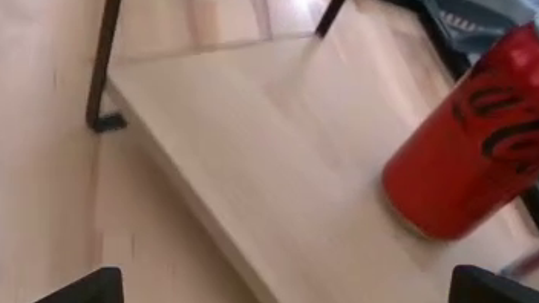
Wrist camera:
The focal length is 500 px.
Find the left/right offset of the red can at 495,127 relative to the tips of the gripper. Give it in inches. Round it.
Right: 4 in.
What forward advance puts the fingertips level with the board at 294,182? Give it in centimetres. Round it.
17 cm.
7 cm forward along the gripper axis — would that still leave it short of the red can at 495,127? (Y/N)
Y.
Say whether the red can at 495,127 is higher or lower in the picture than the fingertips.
Higher.
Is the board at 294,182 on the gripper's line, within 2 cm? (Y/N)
N.
